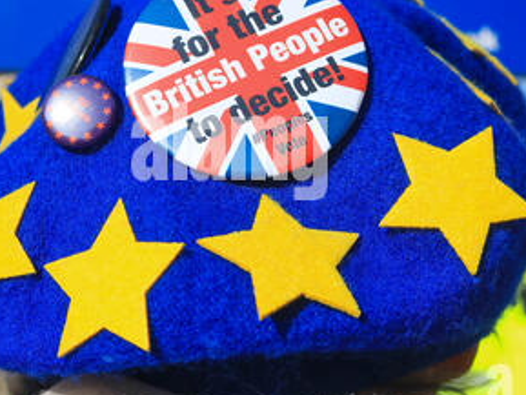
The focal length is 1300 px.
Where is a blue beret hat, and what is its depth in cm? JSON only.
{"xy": [252, 241], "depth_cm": 52.2}
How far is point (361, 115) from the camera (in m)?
0.540
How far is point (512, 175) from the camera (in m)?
0.559
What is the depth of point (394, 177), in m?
0.533
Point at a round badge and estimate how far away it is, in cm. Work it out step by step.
Pixel: (246, 70)
Endpoints: (124, 64), (368, 75)
Apparent size = √((368 − 124)² + (75 − 64)²) = 244 px
Real size ≈ 10.2 cm
Distance = focal length × real size / apparent size = 1300 × 10.2 / 244 = 54.3 cm
